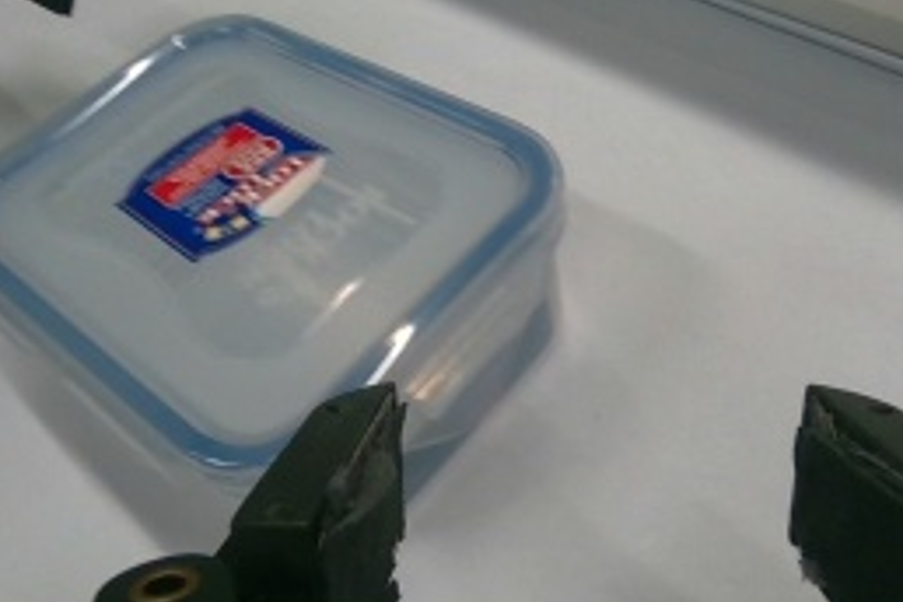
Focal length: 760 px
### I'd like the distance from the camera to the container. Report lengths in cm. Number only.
15

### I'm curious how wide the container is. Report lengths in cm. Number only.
13

